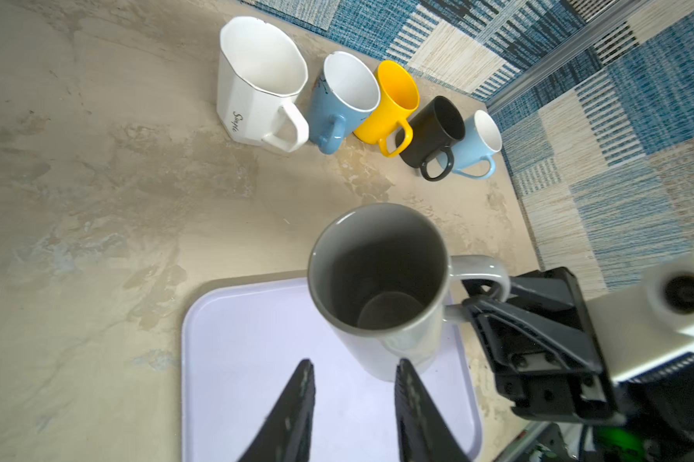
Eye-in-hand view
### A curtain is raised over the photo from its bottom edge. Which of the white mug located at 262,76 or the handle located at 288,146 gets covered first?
the handle

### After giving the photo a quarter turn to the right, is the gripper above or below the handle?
below

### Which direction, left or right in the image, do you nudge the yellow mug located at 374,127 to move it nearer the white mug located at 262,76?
left

